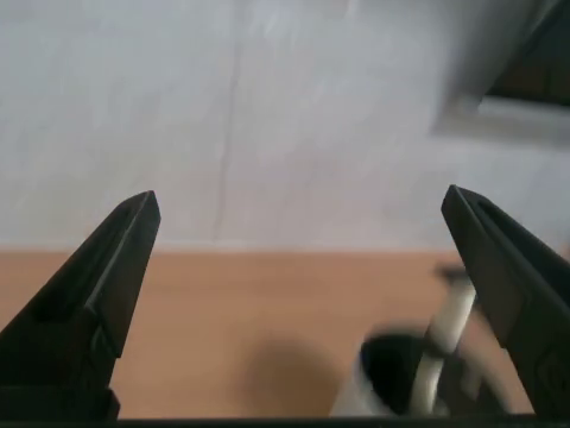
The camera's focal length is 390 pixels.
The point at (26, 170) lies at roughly 66.2 centimetres from the camera.
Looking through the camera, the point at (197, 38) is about 62.9 centimetres away.
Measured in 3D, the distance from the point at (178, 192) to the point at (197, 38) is 29.0 centimetres.
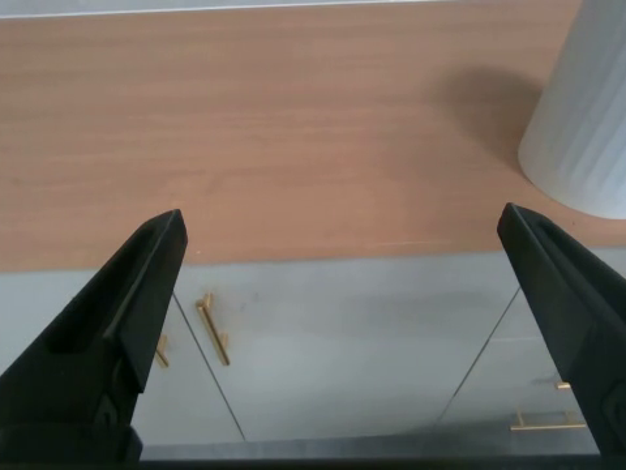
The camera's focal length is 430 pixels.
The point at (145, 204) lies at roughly 43.7 centimetres from the camera.
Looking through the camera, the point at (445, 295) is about 49.8 centimetres away.
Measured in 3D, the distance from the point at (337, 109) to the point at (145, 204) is 27.6 centimetres.
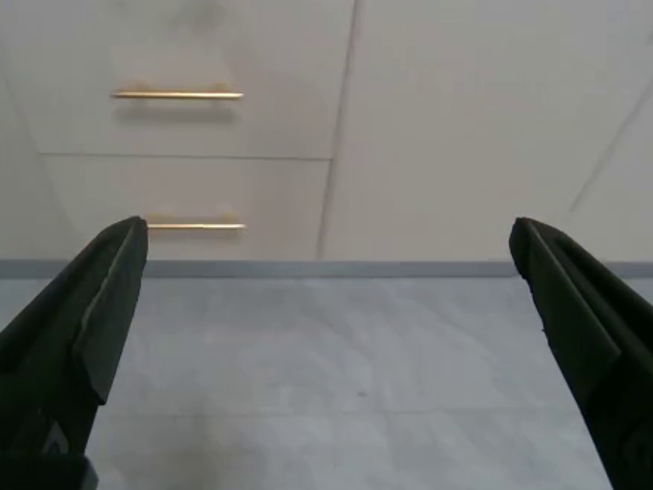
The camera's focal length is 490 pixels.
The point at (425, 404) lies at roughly 84.2 centimetres from the camera.
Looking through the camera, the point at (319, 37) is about 58.0 centimetres away.
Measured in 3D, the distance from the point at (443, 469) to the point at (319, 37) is 65.8 centimetres.
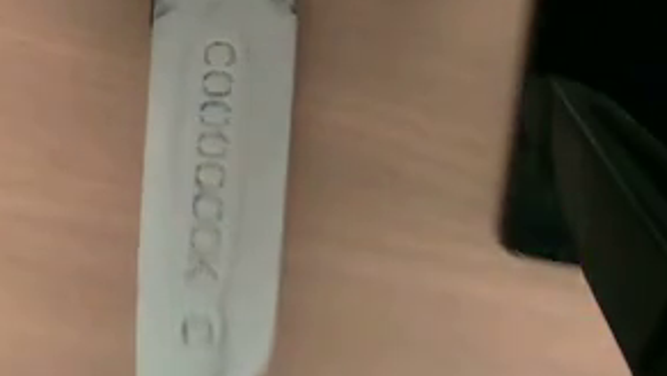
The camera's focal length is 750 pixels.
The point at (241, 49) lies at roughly 23.1 centimetres from the camera.
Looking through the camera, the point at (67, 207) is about 23.4 centimetres away.
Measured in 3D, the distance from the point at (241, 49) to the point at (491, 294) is 11.2 centimetres.
